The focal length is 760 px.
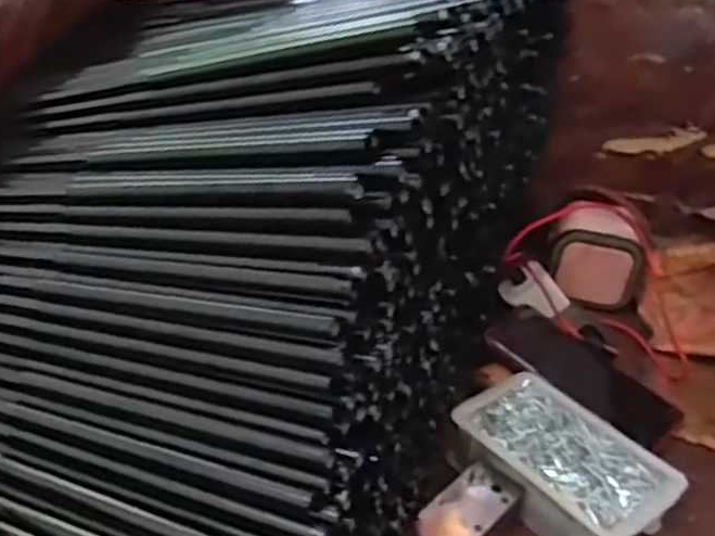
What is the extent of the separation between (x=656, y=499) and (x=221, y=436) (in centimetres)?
32.7

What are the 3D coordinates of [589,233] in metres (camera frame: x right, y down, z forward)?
(0.228, -0.033, 0.791)

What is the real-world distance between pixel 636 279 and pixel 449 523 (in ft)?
1.65

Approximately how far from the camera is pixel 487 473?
578mm

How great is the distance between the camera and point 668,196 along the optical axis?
0.82 metres

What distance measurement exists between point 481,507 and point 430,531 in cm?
18.9

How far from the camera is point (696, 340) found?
758mm

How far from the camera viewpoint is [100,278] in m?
0.46

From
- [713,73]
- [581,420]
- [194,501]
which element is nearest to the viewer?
[194,501]

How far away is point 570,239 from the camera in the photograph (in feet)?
2.60

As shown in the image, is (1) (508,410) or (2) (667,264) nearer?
(1) (508,410)

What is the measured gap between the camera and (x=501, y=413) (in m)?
0.61

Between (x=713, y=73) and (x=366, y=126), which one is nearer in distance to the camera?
(x=366, y=126)

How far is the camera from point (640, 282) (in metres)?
0.79

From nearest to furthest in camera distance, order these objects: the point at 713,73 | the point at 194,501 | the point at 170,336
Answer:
the point at 194,501 < the point at 170,336 < the point at 713,73

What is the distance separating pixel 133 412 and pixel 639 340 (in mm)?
529

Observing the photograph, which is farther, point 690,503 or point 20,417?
point 690,503

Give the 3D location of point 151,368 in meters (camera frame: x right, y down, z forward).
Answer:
(-0.123, 0.060, 0.440)

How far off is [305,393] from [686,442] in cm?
41.5

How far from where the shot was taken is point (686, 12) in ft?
2.42

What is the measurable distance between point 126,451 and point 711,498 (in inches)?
18.17

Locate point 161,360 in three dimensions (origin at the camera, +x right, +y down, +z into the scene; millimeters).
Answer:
(-117, 55, 441)

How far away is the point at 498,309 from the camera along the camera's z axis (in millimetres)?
762
